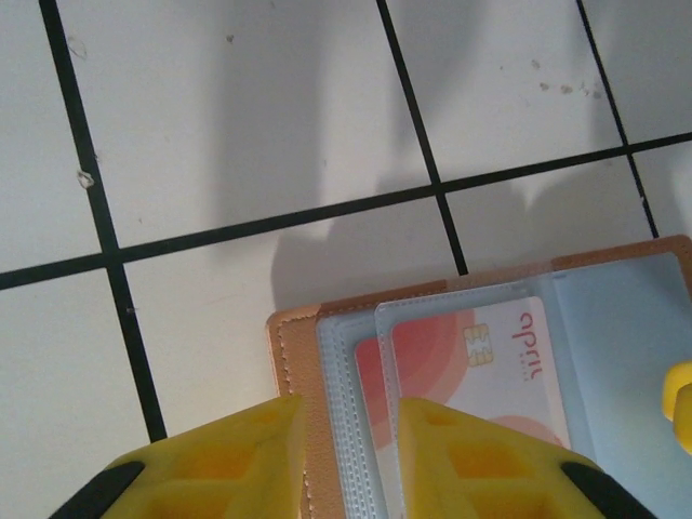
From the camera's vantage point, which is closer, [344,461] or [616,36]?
[344,461]

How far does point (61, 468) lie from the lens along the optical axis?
0.315 feet

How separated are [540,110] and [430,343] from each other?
0.105 metres

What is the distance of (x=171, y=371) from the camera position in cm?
10.7

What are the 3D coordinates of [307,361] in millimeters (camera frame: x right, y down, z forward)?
(-10, 28, 118)

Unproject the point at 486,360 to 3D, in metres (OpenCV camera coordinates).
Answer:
(0.044, 0.030, 0.132)

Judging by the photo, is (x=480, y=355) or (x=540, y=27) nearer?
(x=480, y=355)

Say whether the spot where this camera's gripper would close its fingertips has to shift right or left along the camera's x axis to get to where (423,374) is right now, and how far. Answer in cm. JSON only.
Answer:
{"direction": "right", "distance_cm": 2.2}

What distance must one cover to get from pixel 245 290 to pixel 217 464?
5.1 centimetres

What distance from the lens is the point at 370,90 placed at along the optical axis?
140mm

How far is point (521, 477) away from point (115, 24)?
14.0cm

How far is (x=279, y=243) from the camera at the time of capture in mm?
122

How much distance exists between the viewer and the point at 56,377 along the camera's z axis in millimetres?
98

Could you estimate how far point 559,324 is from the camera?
5.79 inches

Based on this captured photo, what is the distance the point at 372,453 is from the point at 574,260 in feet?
0.336

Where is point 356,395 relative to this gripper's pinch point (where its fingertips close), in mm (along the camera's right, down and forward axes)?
(2, 4, 28)

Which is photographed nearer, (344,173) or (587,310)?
(344,173)

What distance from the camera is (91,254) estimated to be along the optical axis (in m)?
0.104

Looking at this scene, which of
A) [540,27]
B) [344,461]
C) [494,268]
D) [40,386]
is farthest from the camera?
[540,27]

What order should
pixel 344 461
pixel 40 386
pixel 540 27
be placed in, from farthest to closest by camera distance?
pixel 540 27, pixel 344 461, pixel 40 386

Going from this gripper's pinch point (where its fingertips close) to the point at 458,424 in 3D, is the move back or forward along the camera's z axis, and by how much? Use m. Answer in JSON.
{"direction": "back", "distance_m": 0.017}

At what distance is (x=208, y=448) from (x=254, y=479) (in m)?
0.015

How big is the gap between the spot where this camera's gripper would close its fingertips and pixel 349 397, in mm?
28

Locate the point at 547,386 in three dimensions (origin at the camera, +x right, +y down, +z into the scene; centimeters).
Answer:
(6.7, 4.1, 14.0)

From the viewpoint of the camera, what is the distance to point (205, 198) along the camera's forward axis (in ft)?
0.381

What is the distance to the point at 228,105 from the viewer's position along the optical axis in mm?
122

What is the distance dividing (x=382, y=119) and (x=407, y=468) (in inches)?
4.08
